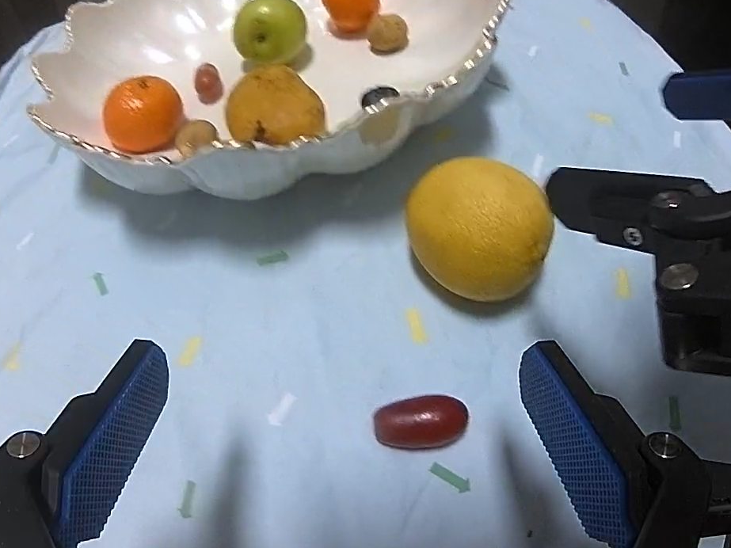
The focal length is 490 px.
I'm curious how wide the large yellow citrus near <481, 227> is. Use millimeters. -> Approx. 58 mm.
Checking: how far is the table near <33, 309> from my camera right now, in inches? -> Approx. 8.3 in.
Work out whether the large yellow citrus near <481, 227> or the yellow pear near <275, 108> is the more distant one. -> The yellow pear.
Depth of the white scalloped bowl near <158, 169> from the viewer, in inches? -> Approx. 7.5 in.
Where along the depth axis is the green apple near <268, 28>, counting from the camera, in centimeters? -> Approx. 28.0 cm.
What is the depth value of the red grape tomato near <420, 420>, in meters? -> Approx. 0.154 m.
